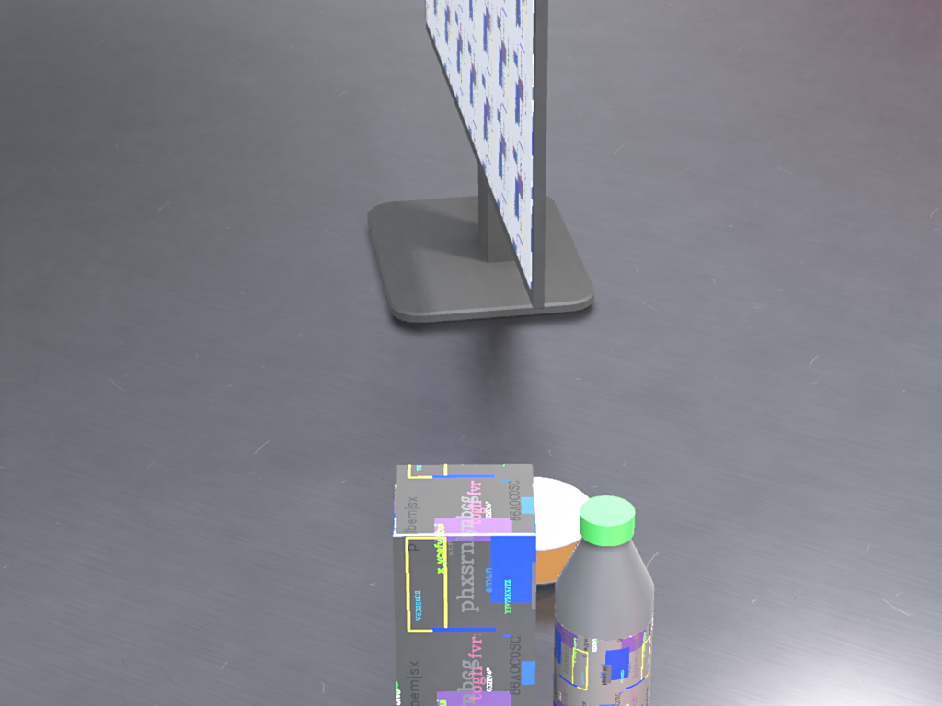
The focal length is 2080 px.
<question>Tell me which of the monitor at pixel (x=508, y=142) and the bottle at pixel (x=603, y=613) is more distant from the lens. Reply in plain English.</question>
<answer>I think the monitor.</answer>
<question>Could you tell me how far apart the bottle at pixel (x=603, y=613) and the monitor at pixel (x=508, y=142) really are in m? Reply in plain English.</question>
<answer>Roughly 0.49 metres.</answer>
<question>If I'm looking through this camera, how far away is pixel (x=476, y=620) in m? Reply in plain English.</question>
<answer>Somewhere near 1.08 metres.</answer>
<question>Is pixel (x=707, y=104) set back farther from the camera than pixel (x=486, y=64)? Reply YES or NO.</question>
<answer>YES</answer>
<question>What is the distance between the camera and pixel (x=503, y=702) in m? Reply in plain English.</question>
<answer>That's 1.11 metres.</answer>
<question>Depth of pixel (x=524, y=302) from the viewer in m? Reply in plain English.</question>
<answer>Approximately 1.69 metres.</answer>
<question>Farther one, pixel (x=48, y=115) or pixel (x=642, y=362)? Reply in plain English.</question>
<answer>Farther: pixel (x=48, y=115)</answer>
